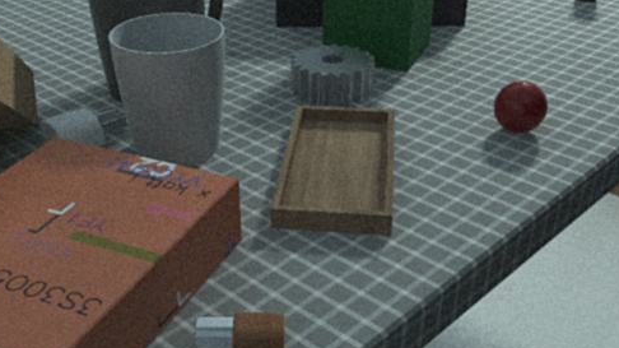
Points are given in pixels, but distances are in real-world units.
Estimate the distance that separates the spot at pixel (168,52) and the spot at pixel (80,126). ~8.1 centimeters.
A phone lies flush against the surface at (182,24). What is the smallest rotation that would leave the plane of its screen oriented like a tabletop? ~88°.
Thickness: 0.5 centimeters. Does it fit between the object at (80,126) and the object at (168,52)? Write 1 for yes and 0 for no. 1
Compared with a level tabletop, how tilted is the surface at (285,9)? ~90°.
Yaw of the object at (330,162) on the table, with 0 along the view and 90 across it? ~5°.
